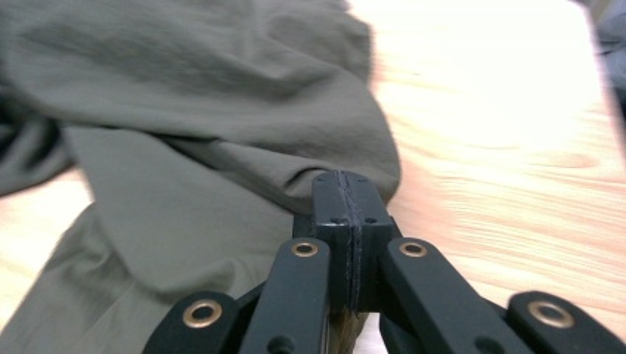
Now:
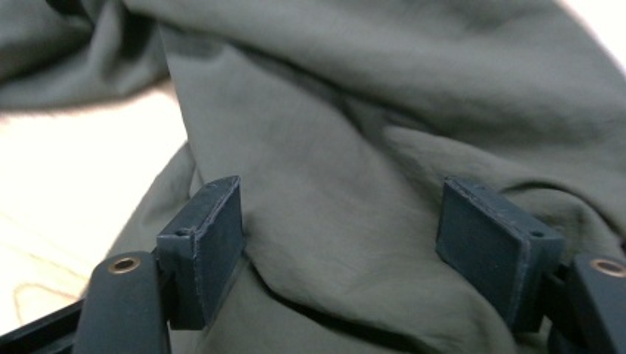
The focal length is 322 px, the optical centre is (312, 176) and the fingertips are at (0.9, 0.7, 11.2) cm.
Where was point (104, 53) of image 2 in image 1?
[26, 152]
